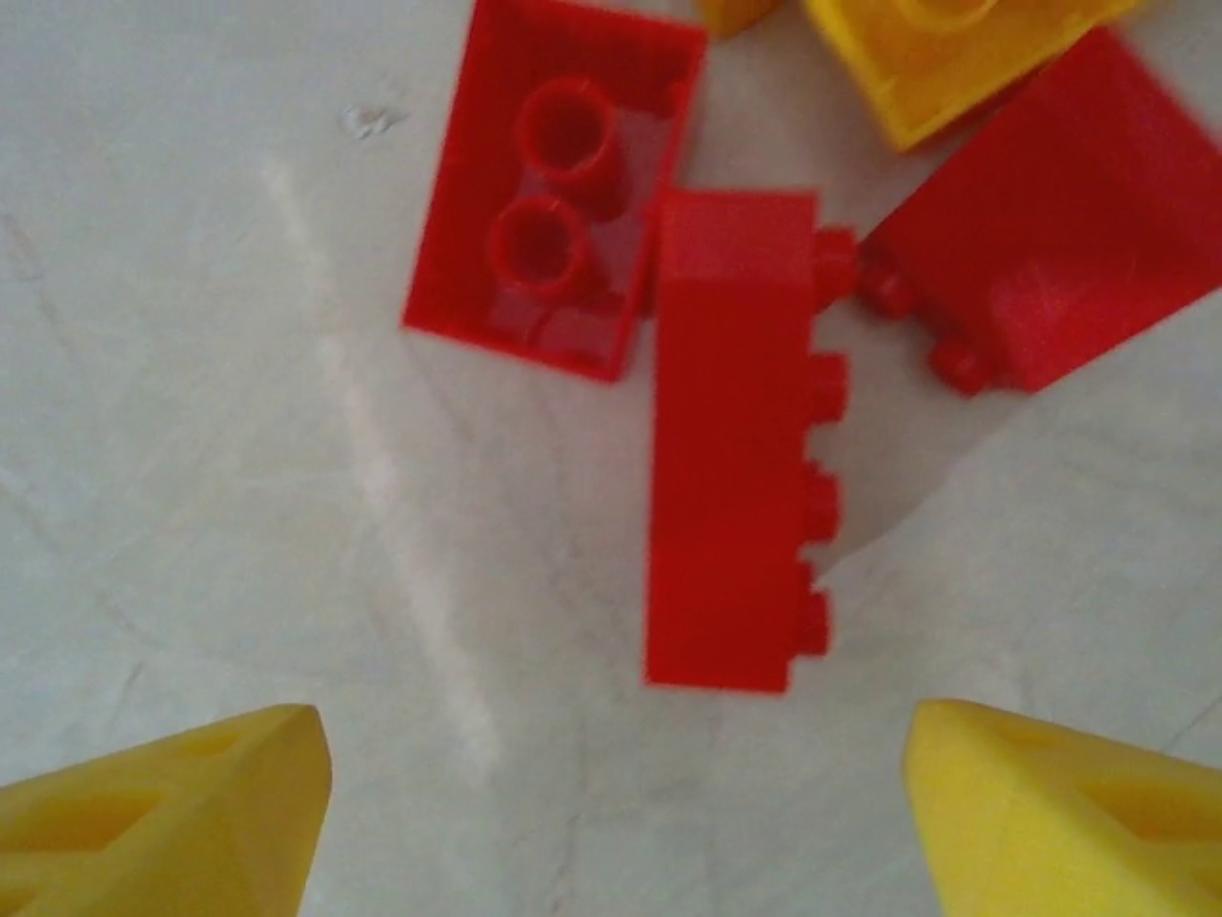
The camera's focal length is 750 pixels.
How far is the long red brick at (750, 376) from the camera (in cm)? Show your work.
True span ~ 6.2 cm
Edges: (741, 689), (756, 193)
Apparent span = sqrt((756 - 741)**2 + (689 - 193)**2) = 496 px
Depth = focal length * true span / apparent span = 750 * 6.2 / 496 = 9.4 cm
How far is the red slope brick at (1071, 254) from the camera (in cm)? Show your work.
True span ~ 3.1 cm
Edges: (967, 145), (1144, 329)
Apparent span = sqrt((1144 - 967)**2 + (329 - 145)**2) = 255 px
Depth = focal length * true span / apparent span = 750 * 3.1 / 255 = 9.1 cm
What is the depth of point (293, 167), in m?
0.13
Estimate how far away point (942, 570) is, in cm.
12.2
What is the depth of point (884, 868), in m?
0.13
